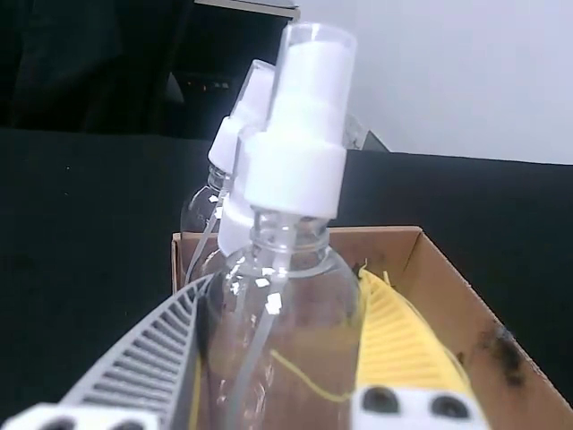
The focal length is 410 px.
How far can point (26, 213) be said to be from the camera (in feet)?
0.905

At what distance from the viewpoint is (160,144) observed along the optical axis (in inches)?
14.90

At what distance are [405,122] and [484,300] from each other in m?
1.006

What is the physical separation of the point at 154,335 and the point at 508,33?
1001mm

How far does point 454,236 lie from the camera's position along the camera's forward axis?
1.144ft

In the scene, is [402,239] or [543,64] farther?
[543,64]

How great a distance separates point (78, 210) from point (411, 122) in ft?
3.513

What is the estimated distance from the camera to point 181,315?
0.102 metres

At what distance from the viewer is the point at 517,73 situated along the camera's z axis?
2.729ft

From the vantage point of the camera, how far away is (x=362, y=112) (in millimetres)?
1461

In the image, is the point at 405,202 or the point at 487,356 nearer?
the point at 487,356

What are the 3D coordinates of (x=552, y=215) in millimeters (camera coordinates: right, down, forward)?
(279, 6, 410)

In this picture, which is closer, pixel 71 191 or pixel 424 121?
pixel 71 191

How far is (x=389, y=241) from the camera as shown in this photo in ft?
0.865

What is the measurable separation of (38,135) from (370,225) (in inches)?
11.67

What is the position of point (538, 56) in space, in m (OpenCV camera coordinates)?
(0.508, -0.295, 0.786)

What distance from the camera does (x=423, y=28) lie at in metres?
1.137

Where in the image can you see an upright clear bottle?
[286,358]
